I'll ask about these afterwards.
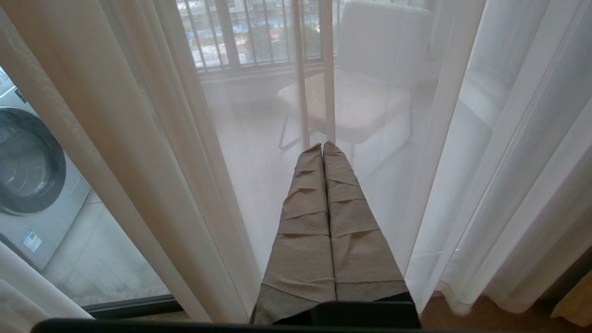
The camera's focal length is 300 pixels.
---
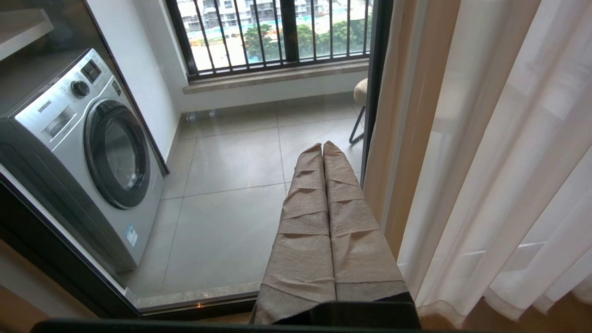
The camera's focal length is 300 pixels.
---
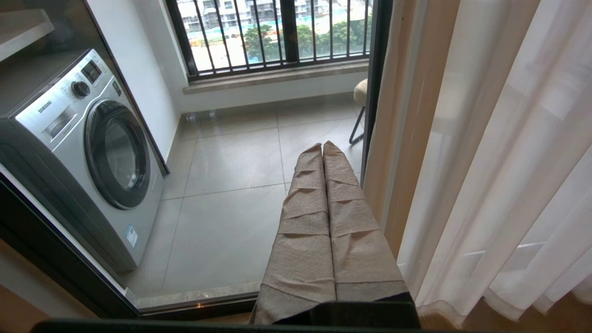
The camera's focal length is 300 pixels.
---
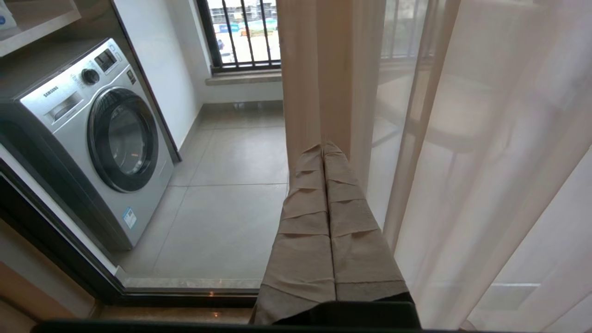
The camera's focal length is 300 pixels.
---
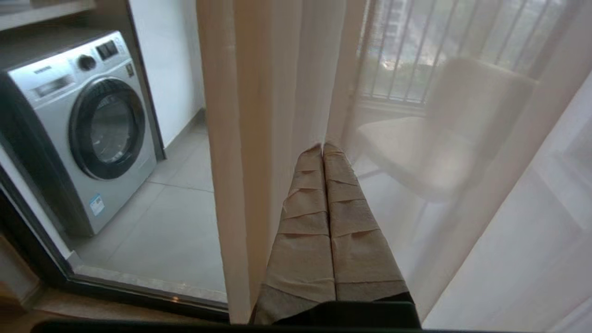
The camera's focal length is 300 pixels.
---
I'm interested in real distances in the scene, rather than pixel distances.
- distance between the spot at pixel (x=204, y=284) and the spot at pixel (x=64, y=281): 53 cm
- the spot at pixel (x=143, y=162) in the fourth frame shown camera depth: 145 cm
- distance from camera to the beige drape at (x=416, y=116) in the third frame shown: 42 cm
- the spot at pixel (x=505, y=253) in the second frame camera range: 79 cm
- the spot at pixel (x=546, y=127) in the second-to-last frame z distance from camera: 41 cm
